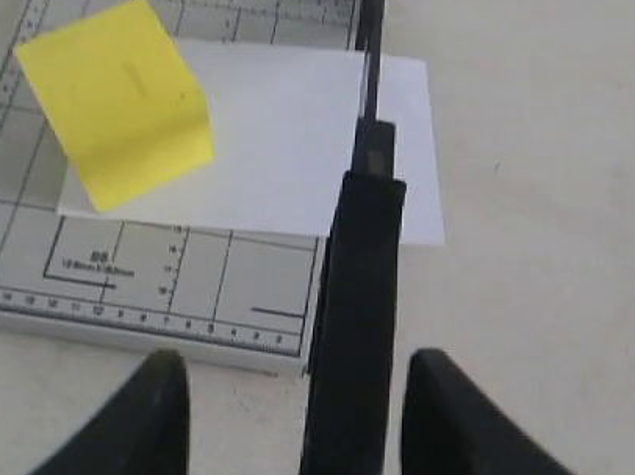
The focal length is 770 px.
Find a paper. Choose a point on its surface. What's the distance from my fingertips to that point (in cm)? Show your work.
Where the fingertips would meet: pixel (298, 403), depth ≈ 12.0 cm
Paper: pixel (119, 94), depth ≈ 31.9 cm
Forward = object depth - fingertip depth = 31.9 - 12.0 = 19.9 cm
Right of the fingertips ≈ -7.5 cm
Down from the fingertips ≈ -7.5 cm
Distance = √(forward² + right² + down²) = √(19.9² + (-7.5)² + (-7.5)²) = 22.6 cm
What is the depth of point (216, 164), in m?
0.373
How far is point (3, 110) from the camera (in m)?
0.382
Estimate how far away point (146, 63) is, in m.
0.326
